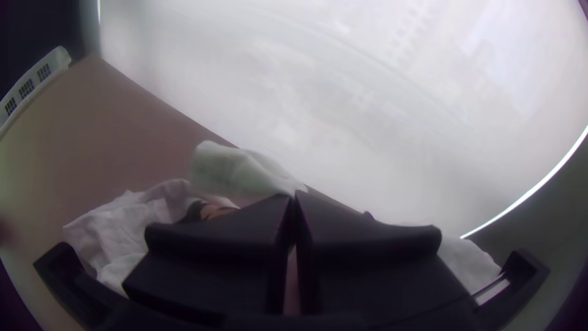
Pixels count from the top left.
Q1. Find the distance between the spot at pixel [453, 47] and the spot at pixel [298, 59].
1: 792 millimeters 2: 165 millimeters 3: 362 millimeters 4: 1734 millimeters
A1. 3

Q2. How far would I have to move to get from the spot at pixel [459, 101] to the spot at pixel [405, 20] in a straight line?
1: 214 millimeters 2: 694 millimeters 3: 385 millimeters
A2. 1

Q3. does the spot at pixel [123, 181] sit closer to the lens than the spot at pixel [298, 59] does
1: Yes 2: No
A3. 1

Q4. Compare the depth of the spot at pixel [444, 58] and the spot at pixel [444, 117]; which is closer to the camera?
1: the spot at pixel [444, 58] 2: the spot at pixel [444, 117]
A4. 1

